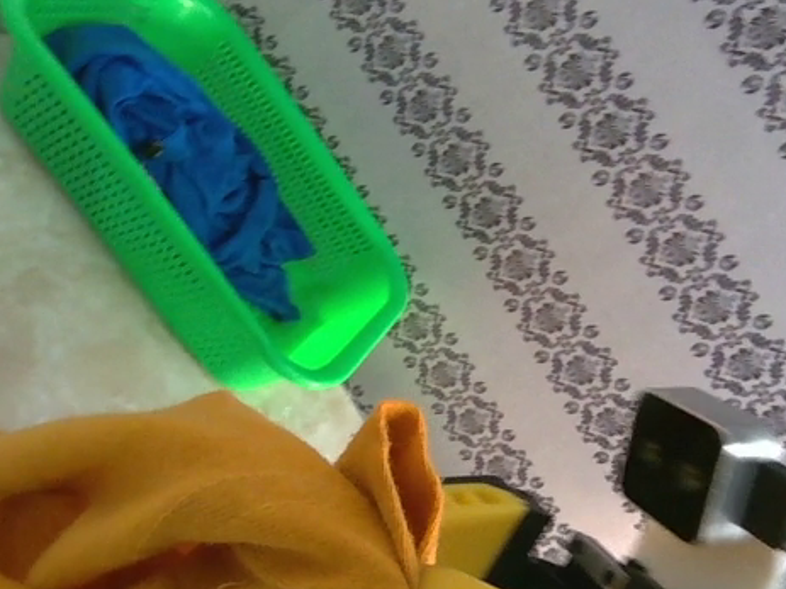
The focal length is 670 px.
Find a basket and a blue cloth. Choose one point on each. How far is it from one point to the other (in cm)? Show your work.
Basket: pixel (348, 289), depth ≈ 69.3 cm
Blue cloth: pixel (216, 179), depth ≈ 57.1 cm
Difference in the image plane ≈ 13.3 cm
Depth difference = 69.3 - 57.1 = 12.2 cm
Straight-line distance = √(difference in the image plane² + depth difference²) = √(13.3² + 12.2²) = 18.0 cm
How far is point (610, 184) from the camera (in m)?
0.59
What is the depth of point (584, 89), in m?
0.58
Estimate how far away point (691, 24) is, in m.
0.53
